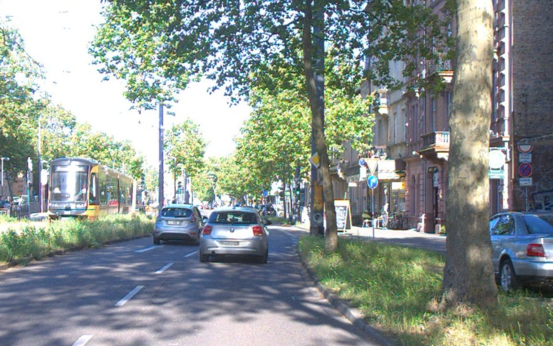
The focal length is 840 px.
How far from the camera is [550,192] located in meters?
37.3

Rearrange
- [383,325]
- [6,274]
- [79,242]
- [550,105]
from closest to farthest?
[383,325]
[6,274]
[79,242]
[550,105]

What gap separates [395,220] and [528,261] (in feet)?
138

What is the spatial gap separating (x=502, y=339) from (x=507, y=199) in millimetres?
29575

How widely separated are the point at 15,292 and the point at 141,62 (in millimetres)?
27457

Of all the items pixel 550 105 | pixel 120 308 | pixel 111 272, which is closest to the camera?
pixel 120 308

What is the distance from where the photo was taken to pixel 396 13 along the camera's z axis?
21411mm

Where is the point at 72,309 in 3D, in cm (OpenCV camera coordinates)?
(-295, 188, 1202)

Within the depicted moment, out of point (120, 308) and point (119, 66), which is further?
point (119, 66)

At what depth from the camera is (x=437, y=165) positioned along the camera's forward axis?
48.0 meters

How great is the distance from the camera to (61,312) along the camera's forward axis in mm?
11559

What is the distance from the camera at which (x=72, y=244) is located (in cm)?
2476

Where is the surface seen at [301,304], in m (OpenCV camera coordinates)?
(0.38, 1.96, 13.28)

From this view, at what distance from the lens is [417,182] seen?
174ft

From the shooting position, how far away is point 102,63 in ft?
131

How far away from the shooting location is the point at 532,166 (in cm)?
3642

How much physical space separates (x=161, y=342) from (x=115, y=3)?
13.4 m

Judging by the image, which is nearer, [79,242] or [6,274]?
[6,274]

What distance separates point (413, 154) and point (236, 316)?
1685 inches

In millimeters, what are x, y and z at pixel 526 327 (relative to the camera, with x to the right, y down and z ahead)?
(2750, 1632, 9587)

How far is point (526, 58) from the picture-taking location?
37.5m

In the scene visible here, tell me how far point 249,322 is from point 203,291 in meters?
4.08

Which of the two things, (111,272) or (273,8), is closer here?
(111,272)
